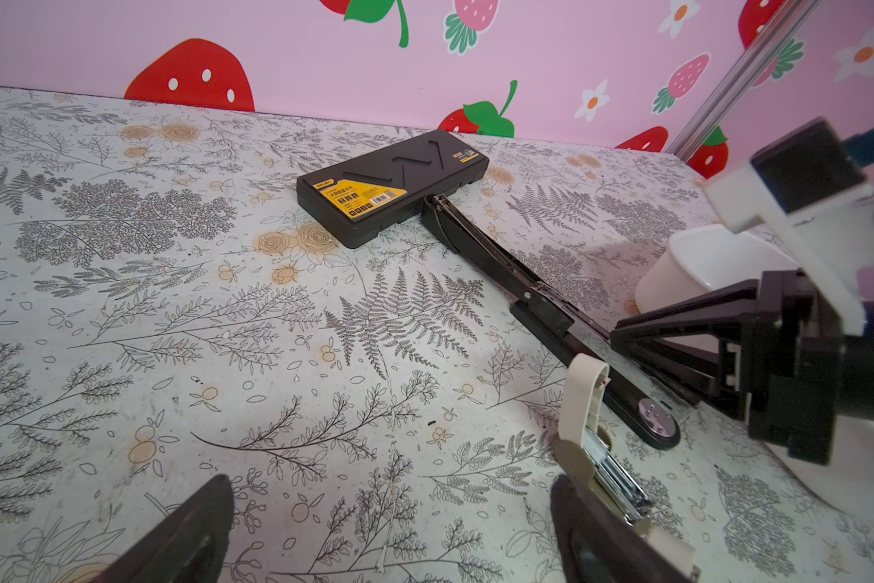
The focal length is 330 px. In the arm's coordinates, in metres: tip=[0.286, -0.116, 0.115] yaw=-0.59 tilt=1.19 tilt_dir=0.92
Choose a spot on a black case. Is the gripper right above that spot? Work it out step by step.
Black case: at (422, 166)
Where the gripper would land: (356, 550)
Gap right in the image ≈ 0.050 m
Gap up in the image ≈ 0.345 m
Image right, in the arm's axes = (cos(yaw), sin(yaw)) = (cos(-0.59), sin(-0.59)) = (0.831, -0.556)
Image up, in the arm's axes = (-sin(yaw), cos(yaw)) = (0.556, 0.831)
Move = gap right × image right + gap up × image up = 0.050 × (0.831, -0.556) + 0.345 × (0.556, 0.831) = (0.233, 0.259) m
Goal = tip + move = (0.286, -0.116) + (0.233, 0.259) = (0.519, 0.143) m
Distance to move = √(0.233² + 0.259²) = 0.348 m
Lined up (within 0.02 m)? 0.348 ≥ 0.02, so no
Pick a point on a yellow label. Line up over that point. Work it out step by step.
Yellow label: at (354, 197)
Where the gripper would land: (356, 550)
Gap right in the image ≈ -0.024 m
Gap up in the image ≈ 0.262 m
Image right, in the arm's axes = (cos(yaw), sin(yaw)) = (cos(-0.59), sin(-0.59)) = (0.831, -0.556)
Image up, in the arm's axes = (-sin(yaw), cos(yaw)) = (0.556, 0.831)
Move = gap right × image right + gap up × image up = -0.024 × (0.831, -0.556) + 0.262 × (0.556, 0.831) = (0.126, 0.231) m
Goal = tip + move = (0.286, -0.116) + (0.126, 0.231) = (0.412, 0.115) m
Distance to move = √(0.126² + 0.231²) = 0.263 m
Lined up before moving (within 0.02 m)? 0.263 ≥ 0.02, so no
